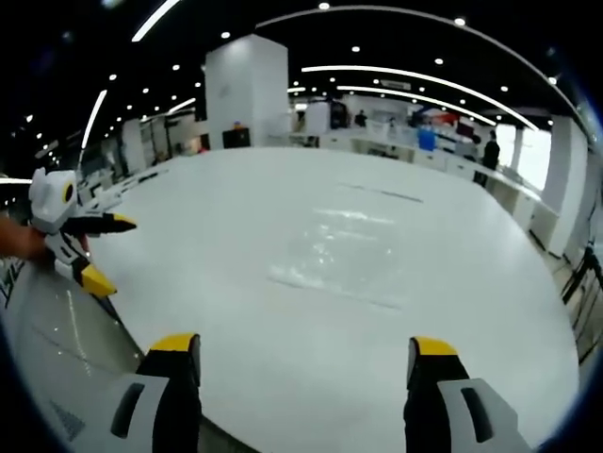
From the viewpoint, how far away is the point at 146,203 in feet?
1.598

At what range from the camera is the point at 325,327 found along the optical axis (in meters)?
0.189

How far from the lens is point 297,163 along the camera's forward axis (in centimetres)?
74.1

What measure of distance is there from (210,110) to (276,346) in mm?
2977

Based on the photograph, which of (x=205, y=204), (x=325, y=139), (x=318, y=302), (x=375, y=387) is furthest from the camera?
(x=325, y=139)

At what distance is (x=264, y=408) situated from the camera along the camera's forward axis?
0.388 ft

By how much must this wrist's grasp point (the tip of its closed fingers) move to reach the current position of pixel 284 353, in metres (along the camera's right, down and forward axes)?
(-0.029, 0.052, 0.037)

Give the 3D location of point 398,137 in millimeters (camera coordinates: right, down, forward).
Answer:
(1131, -1206, 1941)

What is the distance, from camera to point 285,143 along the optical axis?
2.302 m

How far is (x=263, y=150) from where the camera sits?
1.038 meters

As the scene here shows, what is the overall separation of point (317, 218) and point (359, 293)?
0.613ft

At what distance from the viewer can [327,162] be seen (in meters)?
0.761

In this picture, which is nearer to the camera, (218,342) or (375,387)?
(375,387)

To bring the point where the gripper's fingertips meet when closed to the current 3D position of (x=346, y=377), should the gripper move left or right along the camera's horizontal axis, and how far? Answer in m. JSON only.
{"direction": "right", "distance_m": 0.027}

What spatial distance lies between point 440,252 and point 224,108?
2751 mm

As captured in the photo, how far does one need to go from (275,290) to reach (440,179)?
83.8 cm

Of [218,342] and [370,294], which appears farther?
[370,294]

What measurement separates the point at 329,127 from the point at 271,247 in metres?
2.361

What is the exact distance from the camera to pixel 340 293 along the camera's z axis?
0.228 metres

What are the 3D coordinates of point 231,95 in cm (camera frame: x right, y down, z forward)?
(-89.4, -179.9, 190.7)

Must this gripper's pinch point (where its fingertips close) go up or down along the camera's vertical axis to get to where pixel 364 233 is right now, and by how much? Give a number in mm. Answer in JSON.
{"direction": "up", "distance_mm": 65}

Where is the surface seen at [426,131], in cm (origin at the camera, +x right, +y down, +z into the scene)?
(140.4, -121.9, 169.5)

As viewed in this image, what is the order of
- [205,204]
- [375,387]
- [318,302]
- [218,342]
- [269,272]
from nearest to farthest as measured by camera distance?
[375,387]
[218,342]
[318,302]
[269,272]
[205,204]

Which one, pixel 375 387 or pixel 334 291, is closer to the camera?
pixel 375 387

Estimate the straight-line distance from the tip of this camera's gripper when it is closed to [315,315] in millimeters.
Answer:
78

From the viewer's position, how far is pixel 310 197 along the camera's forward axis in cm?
45.6

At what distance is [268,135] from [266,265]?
243.9 centimetres
